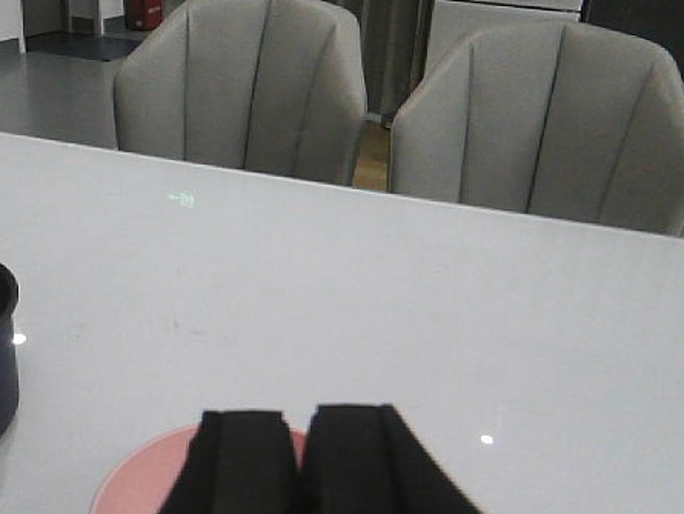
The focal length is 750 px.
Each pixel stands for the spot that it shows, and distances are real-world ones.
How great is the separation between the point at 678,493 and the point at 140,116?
1179 mm

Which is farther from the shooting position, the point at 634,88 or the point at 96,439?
the point at 634,88

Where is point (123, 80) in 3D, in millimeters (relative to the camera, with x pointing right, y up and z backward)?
(-409, 331, -1397)

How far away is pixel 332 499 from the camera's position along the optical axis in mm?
88

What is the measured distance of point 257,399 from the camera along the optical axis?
0.53 metres

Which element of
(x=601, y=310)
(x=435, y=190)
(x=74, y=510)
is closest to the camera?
(x=74, y=510)

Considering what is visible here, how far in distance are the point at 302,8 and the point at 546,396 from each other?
3.559ft

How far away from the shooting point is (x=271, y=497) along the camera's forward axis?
0.09 m

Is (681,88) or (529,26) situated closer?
(681,88)

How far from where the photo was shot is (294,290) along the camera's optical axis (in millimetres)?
690

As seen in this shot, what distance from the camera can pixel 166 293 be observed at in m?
0.66

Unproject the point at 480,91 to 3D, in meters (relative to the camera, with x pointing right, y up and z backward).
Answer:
(0.238, 0.287, -1.342)

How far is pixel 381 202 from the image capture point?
925mm

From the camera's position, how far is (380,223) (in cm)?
86.1

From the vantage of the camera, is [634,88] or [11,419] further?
[634,88]

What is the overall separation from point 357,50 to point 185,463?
53.66 inches

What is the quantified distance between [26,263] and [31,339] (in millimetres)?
140

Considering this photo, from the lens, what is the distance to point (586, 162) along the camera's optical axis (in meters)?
1.32

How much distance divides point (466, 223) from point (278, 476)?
0.81 meters

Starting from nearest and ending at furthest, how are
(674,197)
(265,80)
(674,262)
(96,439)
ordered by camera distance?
(96,439), (674,262), (674,197), (265,80)

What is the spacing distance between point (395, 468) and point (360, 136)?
1.27 metres

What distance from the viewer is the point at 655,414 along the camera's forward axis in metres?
0.57

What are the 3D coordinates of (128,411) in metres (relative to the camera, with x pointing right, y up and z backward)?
(-0.144, -0.104, -0.501)
